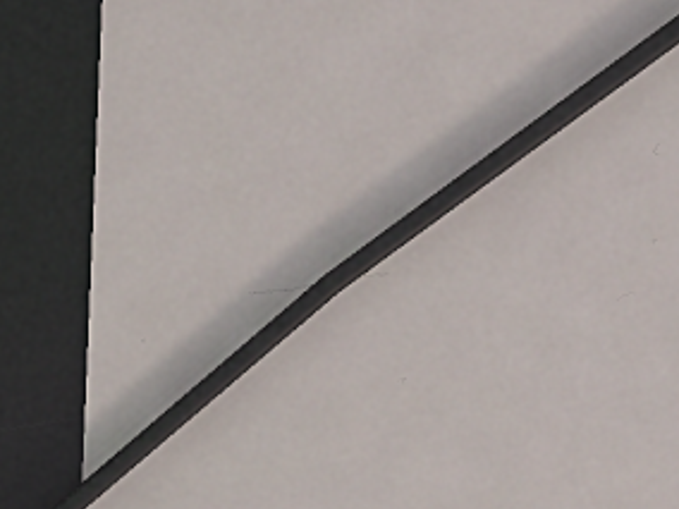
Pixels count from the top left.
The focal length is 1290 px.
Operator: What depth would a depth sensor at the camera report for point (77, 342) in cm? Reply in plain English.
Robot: In camera coordinates, point (77, 342) has a depth of 27.0 centimeters.
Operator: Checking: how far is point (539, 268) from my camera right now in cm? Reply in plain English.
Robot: Seen from the camera, point (539, 268) lies at a depth of 25.8 centimeters.
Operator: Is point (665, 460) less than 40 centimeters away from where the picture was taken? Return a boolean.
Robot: true
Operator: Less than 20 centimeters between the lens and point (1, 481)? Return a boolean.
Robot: false
